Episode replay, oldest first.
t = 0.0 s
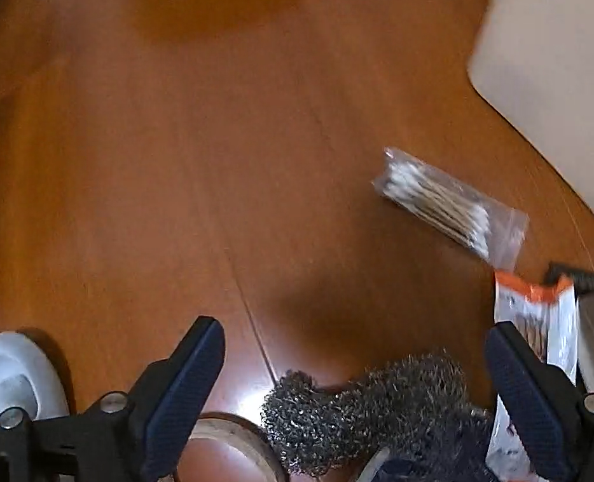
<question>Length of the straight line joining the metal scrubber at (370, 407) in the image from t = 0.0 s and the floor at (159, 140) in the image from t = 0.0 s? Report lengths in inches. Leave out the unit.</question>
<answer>10.2</answer>
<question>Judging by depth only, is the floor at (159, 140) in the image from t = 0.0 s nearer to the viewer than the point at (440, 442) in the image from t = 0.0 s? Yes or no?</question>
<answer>no</answer>
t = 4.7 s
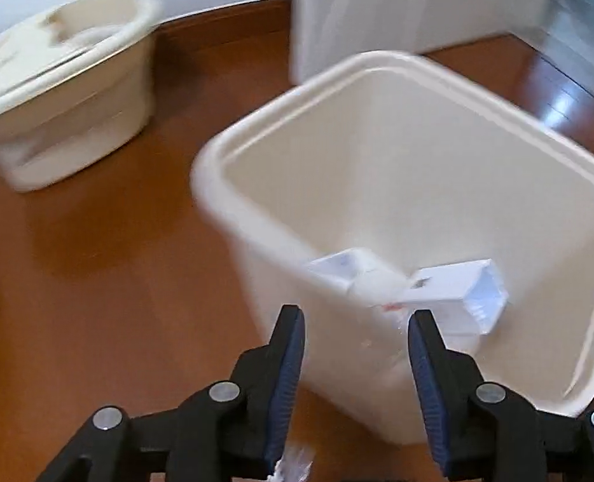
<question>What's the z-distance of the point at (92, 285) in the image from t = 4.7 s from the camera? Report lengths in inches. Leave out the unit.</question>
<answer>17.5</answer>
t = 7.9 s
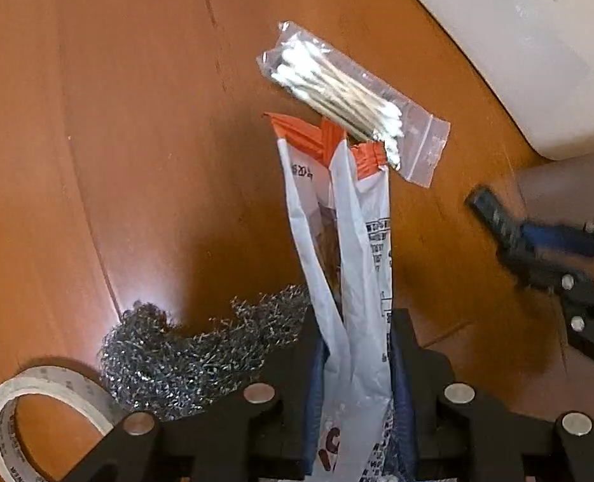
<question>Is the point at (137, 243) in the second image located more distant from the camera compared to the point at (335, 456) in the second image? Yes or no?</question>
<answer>yes</answer>
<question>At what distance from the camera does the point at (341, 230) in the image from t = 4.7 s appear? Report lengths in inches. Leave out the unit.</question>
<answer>16.3</answer>
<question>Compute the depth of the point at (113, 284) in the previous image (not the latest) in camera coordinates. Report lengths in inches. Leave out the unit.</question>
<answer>17.6</answer>
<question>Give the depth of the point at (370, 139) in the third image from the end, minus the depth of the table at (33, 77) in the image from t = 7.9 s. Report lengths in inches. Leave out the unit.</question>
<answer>4.5</answer>
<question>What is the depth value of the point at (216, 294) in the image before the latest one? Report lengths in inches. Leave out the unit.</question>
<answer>17.6</answer>
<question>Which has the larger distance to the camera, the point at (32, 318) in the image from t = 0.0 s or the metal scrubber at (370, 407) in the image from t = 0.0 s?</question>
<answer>point at (32, 318) in the image from t = 0.0 s</answer>
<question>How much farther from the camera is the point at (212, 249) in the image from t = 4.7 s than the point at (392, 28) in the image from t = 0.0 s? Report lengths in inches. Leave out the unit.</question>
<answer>6.6</answer>
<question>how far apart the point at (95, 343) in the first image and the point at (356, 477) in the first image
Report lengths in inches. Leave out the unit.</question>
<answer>8.5</answer>
